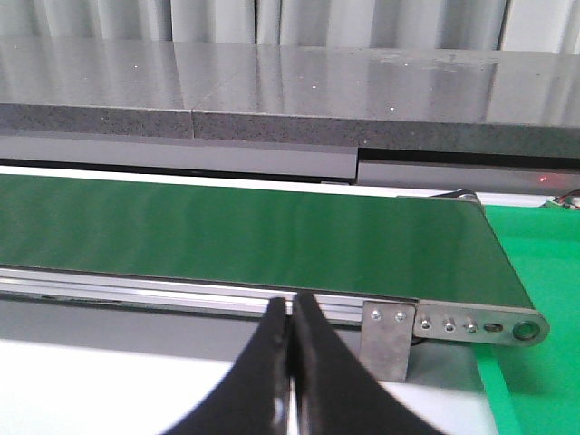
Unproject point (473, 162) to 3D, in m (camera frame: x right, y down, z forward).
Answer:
(0.239, -0.060, 0.592)

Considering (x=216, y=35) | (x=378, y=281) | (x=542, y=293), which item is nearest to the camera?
(x=378, y=281)

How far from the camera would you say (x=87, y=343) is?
1.148 feet

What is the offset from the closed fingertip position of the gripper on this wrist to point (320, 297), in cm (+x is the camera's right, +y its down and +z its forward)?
(1.7, 2.8, 17.8)

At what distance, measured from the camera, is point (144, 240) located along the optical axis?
13.90 inches

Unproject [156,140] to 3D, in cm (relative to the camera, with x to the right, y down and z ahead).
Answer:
(-19.3, -9.4, 62.5)

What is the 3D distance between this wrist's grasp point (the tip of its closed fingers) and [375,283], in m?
0.194

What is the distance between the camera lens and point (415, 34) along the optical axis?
1087mm

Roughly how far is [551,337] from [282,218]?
0.231 m

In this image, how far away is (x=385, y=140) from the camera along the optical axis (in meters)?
0.573

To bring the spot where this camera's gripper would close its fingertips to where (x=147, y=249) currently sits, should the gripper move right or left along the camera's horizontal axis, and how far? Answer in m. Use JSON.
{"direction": "left", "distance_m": 0.113}

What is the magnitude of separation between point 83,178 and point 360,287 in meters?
0.314

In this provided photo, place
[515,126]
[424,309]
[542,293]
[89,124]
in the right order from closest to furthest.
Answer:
[424,309], [542,293], [515,126], [89,124]

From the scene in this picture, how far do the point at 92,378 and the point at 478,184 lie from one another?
505 mm

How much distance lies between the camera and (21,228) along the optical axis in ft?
1.212

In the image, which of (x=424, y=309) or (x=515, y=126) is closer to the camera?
(x=424, y=309)

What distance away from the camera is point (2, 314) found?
0.380 m

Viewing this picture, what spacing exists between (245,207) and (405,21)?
0.867 meters

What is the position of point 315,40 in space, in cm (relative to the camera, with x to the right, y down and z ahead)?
(5.5, -41.2, 109.3)

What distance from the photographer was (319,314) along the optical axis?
10.1 centimetres

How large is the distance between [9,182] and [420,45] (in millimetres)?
954

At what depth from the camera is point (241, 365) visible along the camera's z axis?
8.1 cm

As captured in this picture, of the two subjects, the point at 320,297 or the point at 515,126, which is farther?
the point at 515,126

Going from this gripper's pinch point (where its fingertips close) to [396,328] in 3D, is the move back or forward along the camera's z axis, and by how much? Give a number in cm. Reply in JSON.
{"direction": "forward", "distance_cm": 17.6}

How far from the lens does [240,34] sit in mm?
1098

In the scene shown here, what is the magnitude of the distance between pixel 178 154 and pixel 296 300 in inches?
21.96

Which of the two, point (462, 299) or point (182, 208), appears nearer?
point (462, 299)
